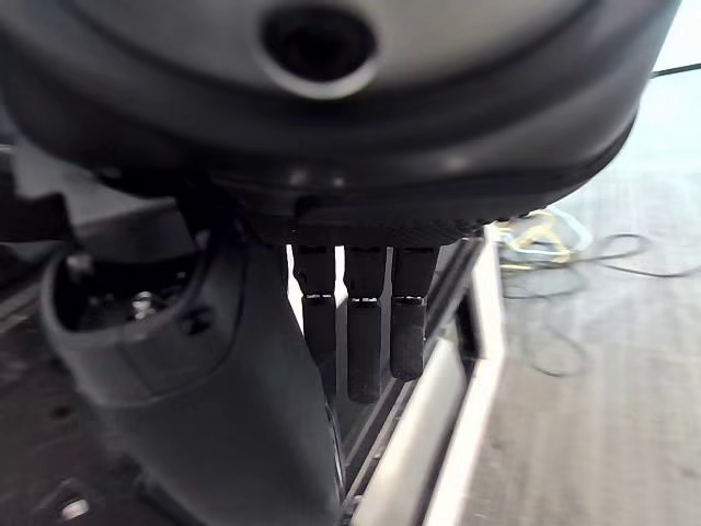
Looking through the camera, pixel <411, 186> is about 58 millimetres away.
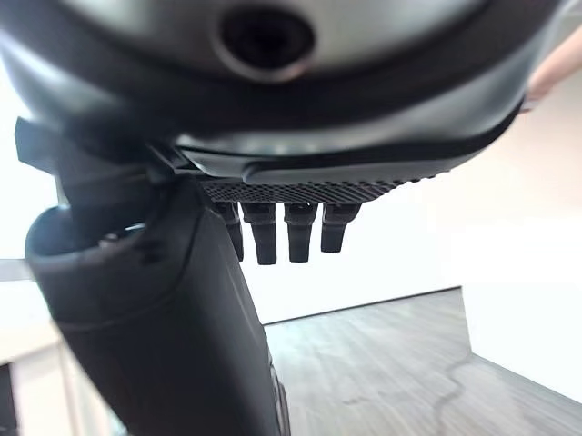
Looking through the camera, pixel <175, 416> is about 61 millimetres away.
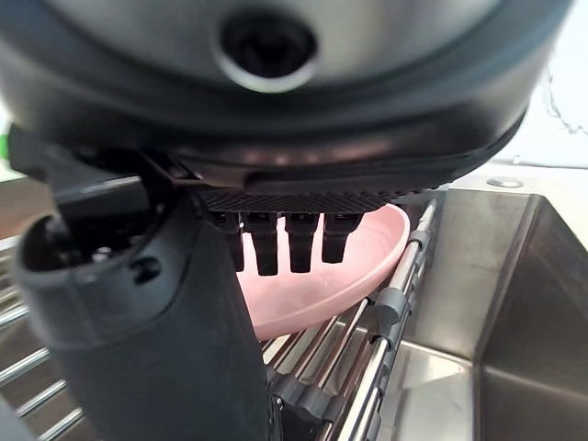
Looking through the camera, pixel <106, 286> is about 46 millimetres away.
